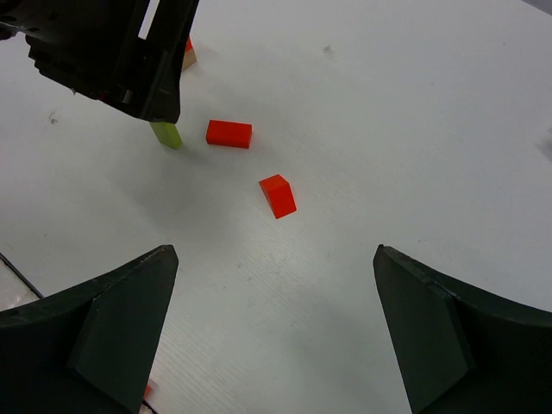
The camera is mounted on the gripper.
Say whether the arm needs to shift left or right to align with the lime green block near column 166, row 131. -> left
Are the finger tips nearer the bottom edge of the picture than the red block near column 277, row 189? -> yes
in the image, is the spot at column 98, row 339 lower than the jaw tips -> yes
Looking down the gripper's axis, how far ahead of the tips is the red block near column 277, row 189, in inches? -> 6.4 inches
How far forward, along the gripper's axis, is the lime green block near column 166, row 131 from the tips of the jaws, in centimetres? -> 21.7 centimetres
